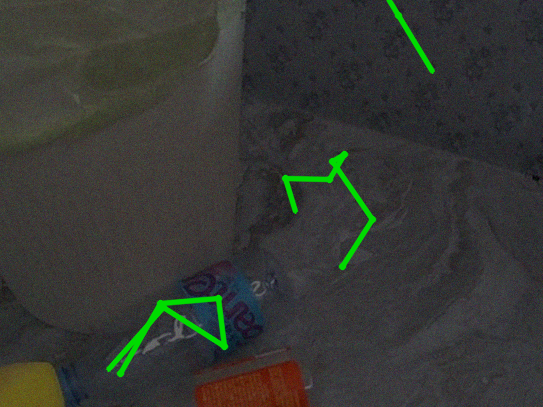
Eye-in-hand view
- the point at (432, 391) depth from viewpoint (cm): 42.0
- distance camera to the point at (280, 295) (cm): 42.8
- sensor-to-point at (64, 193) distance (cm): 33.3
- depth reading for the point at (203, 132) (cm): 36.3
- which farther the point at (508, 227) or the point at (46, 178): point at (508, 227)
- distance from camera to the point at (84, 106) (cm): 28.9
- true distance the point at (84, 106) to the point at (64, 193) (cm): 7.0
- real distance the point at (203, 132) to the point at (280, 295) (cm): 15.2
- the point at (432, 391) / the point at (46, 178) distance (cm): 33.6
